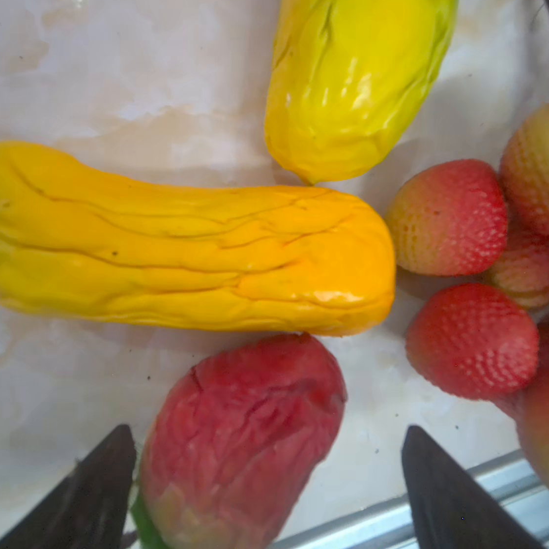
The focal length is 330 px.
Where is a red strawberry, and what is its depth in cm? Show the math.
Pixel: (472, 345)
Edges: (440, 388), (511, 301)
Size in pixels = sqrt((511 - 440)**2 + (388 - 301)**2) = 112 px
Physical size ~ 3.3 cm
Depth = focal length * physical size / size in pixels = 330 * 3.3 / 112 = 9.7 cm
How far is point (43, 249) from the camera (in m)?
0.075
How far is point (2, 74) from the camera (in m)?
0.106
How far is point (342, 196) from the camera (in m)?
0.096
